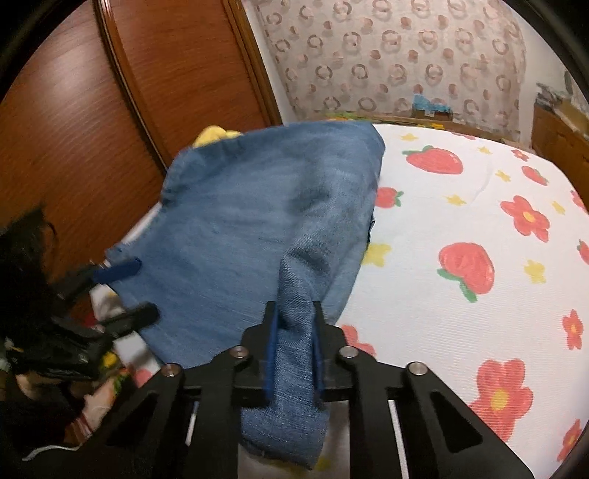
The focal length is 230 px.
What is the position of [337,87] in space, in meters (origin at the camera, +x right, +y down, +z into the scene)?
(0.394, -1.410, 1.532)

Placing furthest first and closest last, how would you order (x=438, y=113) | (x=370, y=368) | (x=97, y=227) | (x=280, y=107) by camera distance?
1. (x=280, y=107)
2. (x=438, y=113)
3. (x=97, y=227)
4. (x=370, y=368)

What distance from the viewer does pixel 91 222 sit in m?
0.55

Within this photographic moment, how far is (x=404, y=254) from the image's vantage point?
0.531 ft

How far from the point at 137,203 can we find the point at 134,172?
113 mm

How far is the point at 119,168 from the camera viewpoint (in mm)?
602

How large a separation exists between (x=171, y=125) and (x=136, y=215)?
36.4 centimetres

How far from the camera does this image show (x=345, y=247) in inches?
6.04

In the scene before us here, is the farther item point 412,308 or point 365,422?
point 412,308

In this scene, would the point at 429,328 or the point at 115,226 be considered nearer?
the point at 429,328

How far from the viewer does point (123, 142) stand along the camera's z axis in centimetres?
58.1

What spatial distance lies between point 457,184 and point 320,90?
195.3 cm

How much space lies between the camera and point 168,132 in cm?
69.3

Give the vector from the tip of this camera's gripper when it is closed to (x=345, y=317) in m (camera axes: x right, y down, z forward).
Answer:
(0.034, 0.002, 0.013)

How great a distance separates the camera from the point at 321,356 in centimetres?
8.0

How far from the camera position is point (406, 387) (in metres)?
0.06

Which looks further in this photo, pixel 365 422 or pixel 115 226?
pixel 115 226

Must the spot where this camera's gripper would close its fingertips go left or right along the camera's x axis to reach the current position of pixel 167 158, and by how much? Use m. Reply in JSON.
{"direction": "left", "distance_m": 0.458}

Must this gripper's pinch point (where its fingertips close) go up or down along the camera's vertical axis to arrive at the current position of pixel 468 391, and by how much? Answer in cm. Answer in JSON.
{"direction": "down", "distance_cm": 3.6}

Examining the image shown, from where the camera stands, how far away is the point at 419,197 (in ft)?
0.66

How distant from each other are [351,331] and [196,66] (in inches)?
43.02

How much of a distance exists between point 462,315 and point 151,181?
92.6 centimetres

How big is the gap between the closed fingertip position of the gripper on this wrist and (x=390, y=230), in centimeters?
11.5

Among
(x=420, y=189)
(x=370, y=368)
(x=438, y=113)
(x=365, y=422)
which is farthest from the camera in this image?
(x=438, y=113)

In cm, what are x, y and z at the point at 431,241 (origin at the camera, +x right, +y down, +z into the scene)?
(11.4, -1.2, 16.1)

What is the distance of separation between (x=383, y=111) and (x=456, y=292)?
1.97m

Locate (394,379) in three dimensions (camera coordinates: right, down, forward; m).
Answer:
(0.036, 0.042, 0.065)
